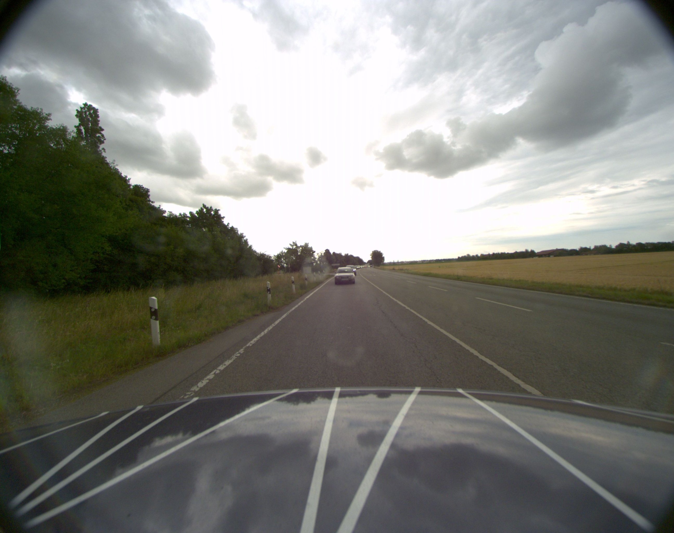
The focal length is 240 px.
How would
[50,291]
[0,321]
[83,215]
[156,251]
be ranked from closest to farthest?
[0,321] → [83,215] → [50,291] → [156,251]

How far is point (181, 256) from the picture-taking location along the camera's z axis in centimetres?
1882

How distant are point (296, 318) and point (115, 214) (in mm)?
11258

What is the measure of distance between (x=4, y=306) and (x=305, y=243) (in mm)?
68325

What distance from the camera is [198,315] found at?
7930 millimetres

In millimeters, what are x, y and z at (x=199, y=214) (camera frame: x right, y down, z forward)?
(-22866, -8993, 38873)

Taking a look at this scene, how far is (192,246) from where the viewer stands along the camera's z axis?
793 inches

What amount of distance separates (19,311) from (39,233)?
3028mm

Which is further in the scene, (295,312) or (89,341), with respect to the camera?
(295,312)

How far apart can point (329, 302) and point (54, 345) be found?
8114 millimetres

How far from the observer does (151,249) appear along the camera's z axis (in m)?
17.1

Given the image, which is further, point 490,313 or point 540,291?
point 540,291

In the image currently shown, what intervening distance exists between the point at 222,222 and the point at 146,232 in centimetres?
2184

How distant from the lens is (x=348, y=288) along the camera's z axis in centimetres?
1743

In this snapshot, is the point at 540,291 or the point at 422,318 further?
the point at 540,291

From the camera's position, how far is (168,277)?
17903 millimetres

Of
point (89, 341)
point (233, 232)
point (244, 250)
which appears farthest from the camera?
point (233, 232)

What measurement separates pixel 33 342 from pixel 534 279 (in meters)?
25.5

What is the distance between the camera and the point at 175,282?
1800 cm

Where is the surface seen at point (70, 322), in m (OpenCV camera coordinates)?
(-7.13, 1.42, 6.29)

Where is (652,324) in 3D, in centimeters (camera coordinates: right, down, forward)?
(778, 137, 586)

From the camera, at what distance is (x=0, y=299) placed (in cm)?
1048

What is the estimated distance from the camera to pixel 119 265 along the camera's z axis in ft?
53.4
